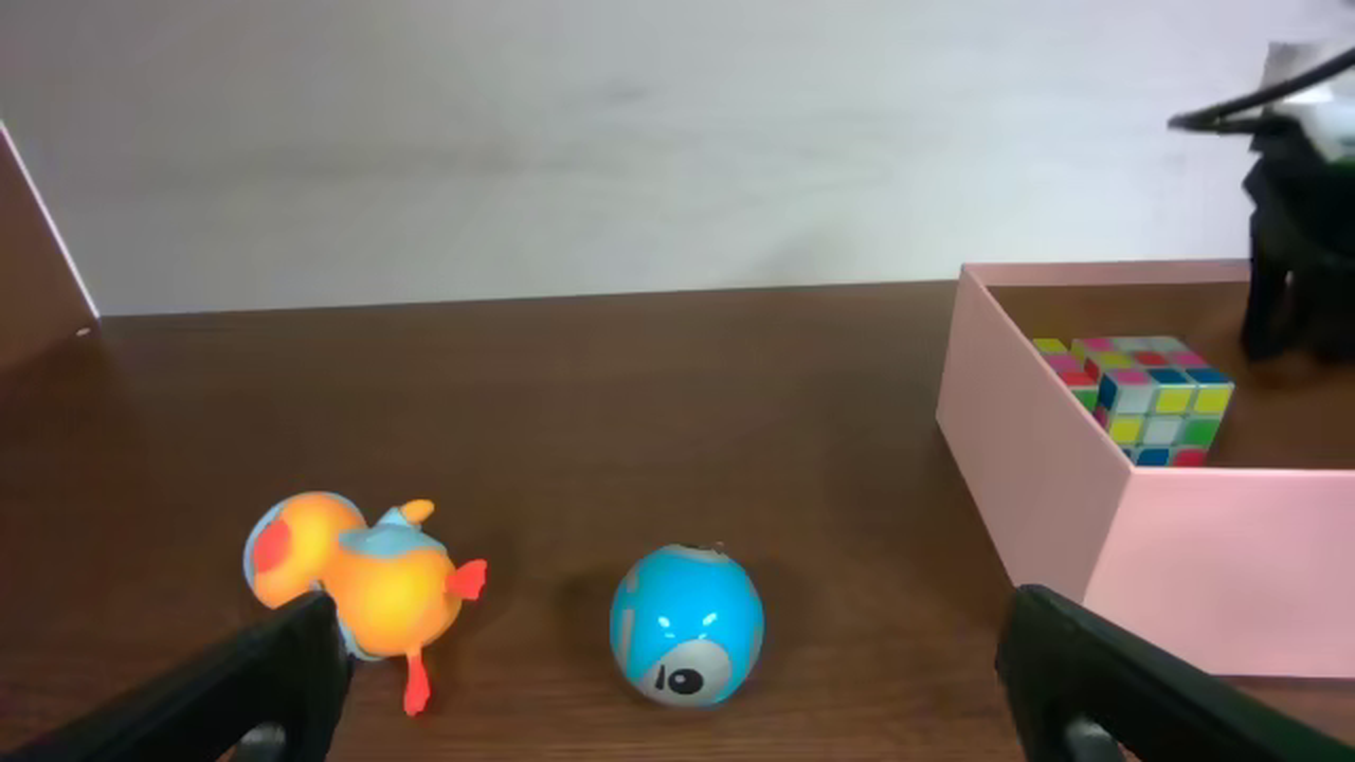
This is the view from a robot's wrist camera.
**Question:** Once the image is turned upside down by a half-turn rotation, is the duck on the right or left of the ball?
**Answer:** right

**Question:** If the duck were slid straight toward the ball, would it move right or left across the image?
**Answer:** right

